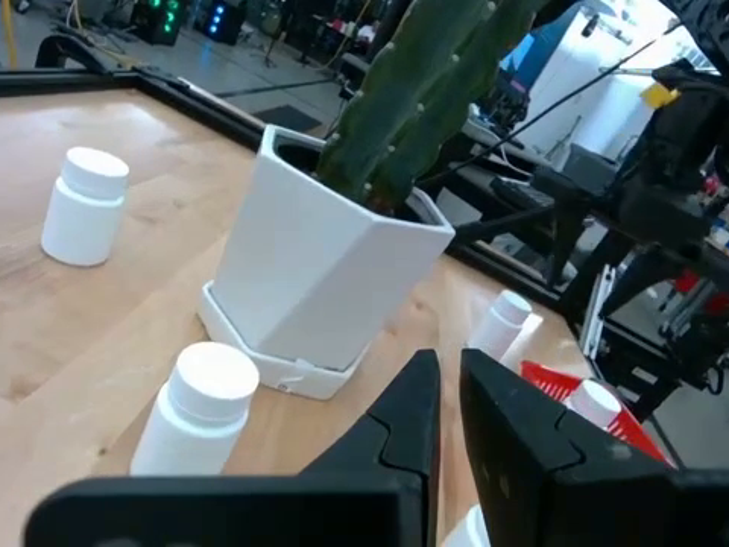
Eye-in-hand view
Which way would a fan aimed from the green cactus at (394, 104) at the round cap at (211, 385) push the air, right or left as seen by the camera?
left
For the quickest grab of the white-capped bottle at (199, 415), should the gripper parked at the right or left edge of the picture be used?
left
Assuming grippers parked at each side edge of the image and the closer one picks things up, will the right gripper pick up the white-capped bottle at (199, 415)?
no
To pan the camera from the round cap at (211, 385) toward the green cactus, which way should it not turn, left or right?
left
